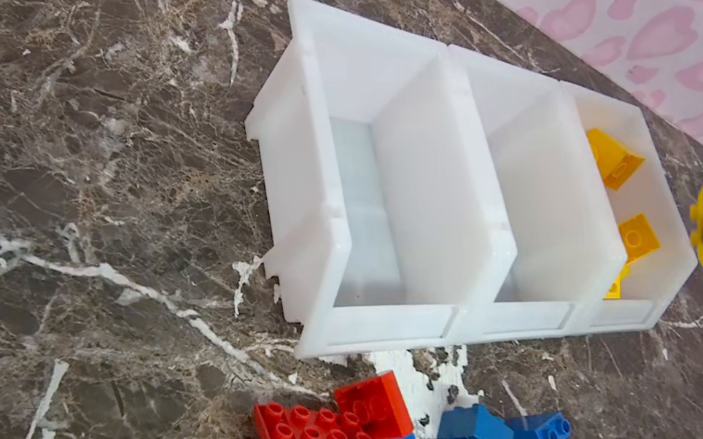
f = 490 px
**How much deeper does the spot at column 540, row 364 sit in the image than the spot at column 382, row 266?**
The gap is 2.3 in.

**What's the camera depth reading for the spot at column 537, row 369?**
The spot at column 537, row 369 sits about 16.0 in away.

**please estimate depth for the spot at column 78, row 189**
9.8 in.

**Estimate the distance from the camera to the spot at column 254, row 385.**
Somewhere near 10.3 in.

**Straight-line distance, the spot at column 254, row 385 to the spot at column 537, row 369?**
That's roughly 9.8 in.

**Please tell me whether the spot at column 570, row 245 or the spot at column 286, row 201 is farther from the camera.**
The farther one is the spot at column 570, row 245.

